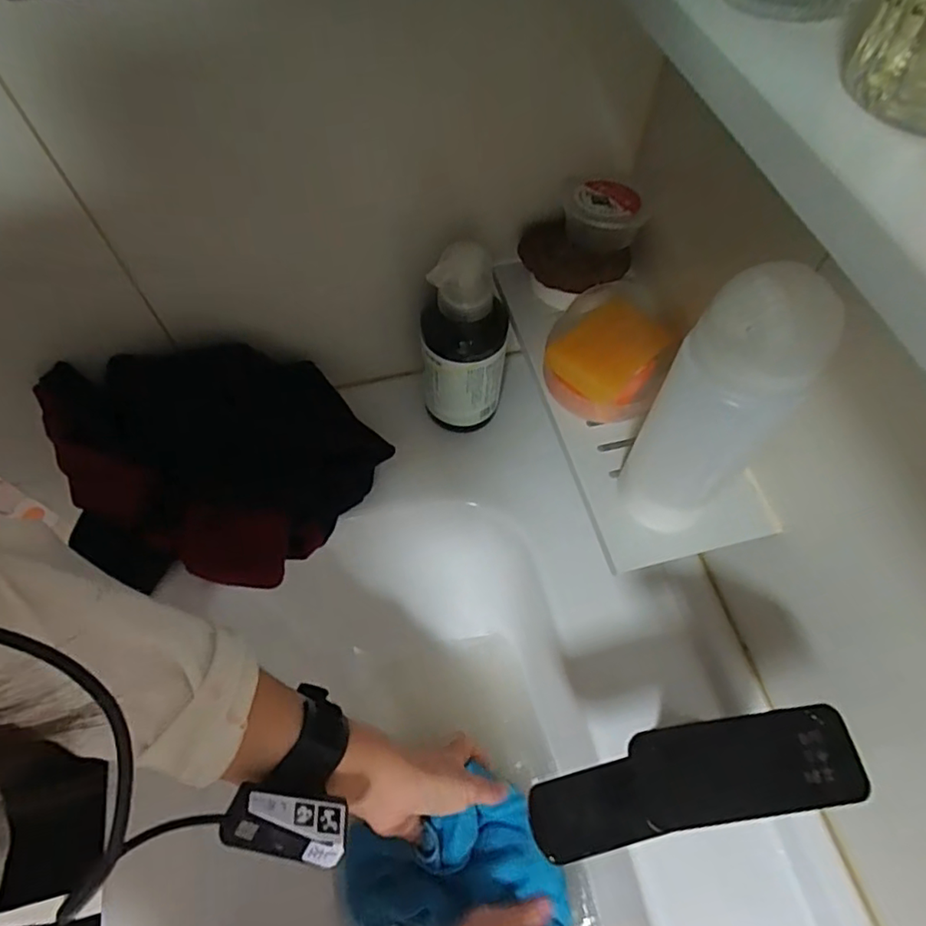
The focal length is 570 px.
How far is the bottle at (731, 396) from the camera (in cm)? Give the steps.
Edges: (815, 271), (634, 519)
Real size ≈ 16.0 cm
Size in the image = sqrt((815 - 634)^2 + (519 - 271)^2) = 307 px
Distance from the camera = focal length * real size / size in the image = 570 * 16.0 / 307 = 29.7 cm
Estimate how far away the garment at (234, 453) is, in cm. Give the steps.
Edges: (54, 453), (393, 453)
Real size ≈ 28.7 cm
Size in the image = 393 - 54 = 339 px
Distance from the camera = focal length * real size / size in the image = 570 * 28.7 / 339 = 48.3 cm
